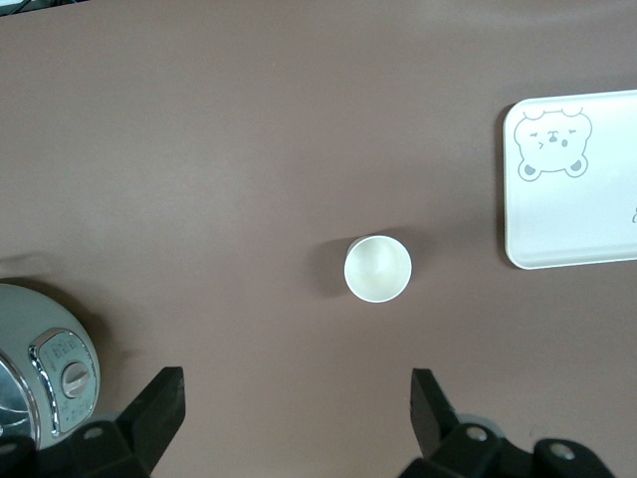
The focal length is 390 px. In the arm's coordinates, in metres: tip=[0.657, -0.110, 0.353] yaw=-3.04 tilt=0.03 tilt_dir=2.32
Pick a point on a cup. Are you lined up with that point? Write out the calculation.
Cup: at (376, 261)
Spot straight below the gripper: (309, 259)
Gap right in the picture ≈ 0.090 m
Gap up in the picture ≈ -0.004 m
Picture right, in the arm's axes = (cos(yaw), sin(yaw)) = (cos(-3.04), sin(-3.04)) = (-0.995, -0.101)
Picture up, in the arm's axes = (-sin(yaw), cos(yaw)) = (0.101, -0.995)
Move = gap right × picture right + gap up × picture up = 0.090 × (-0.995, -0.101) + (-0.004) × (0.101, -0.995) = (-0.090, -0.005) m
New position = tip + move = (0.657, -0.110) + (-0.090, -0.005) = (0.567, -0.115) m
Length of the move = √((-0.090)² + (-0.005)²) = 0.090 m
Lined up (within 0.02 m)? 0.090 ≥ 0.02, so no
